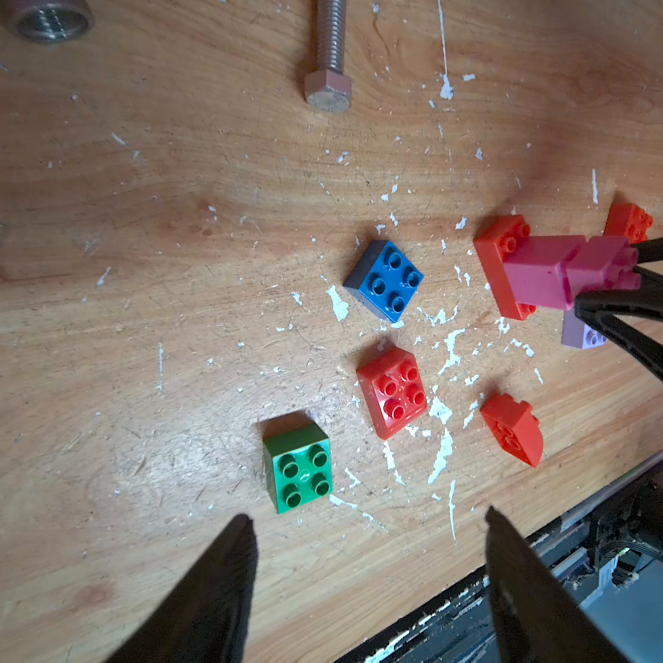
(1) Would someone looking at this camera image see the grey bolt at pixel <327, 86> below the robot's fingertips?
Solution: No
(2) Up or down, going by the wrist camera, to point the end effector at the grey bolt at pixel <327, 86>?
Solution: Up
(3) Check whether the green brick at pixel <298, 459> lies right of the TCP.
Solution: No
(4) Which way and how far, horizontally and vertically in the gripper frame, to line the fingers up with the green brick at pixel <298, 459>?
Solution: Left: 3.4 cm and down: 5.8 cm
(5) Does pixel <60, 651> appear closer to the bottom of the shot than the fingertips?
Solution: Yes
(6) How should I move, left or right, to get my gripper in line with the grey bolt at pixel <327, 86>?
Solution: Left
